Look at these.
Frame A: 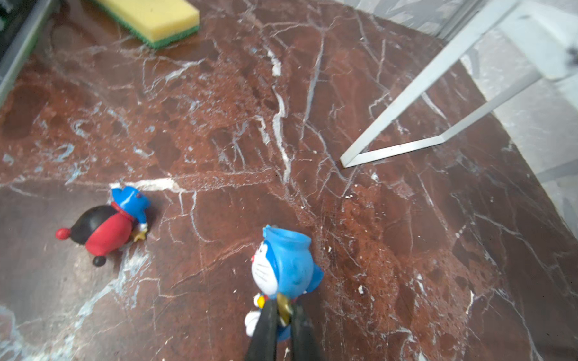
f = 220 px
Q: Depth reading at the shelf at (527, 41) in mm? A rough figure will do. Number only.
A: 120
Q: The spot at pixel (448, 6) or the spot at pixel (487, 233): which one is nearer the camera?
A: spot at pixel (487, 233)
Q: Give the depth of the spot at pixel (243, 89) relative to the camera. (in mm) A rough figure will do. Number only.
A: 255
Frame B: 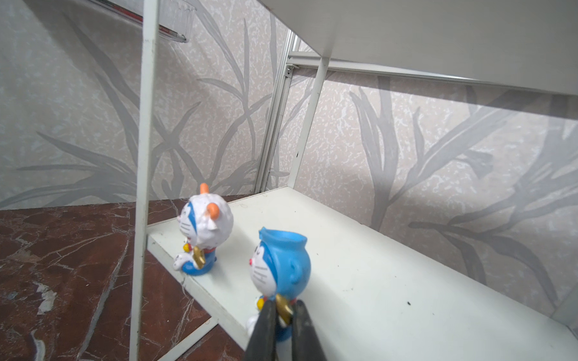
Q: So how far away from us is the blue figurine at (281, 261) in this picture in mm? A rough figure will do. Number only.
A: 88
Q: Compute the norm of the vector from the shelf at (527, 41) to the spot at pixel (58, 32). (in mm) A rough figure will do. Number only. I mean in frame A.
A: 367
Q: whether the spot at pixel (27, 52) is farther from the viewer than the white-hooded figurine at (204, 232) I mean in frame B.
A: yep
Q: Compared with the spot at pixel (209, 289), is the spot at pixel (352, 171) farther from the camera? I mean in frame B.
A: yep
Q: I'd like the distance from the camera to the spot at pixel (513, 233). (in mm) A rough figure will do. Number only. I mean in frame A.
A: 309
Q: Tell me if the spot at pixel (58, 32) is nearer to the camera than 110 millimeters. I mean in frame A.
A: nope
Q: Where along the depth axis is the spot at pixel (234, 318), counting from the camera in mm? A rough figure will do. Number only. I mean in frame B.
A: 109
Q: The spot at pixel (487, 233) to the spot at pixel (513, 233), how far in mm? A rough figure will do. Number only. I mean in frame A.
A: 54
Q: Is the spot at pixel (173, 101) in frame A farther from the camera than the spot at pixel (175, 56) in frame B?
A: nope
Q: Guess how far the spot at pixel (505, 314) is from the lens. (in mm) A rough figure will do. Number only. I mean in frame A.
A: 243
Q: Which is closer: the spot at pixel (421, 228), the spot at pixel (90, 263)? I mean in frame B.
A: spot at pixel (90, 263)
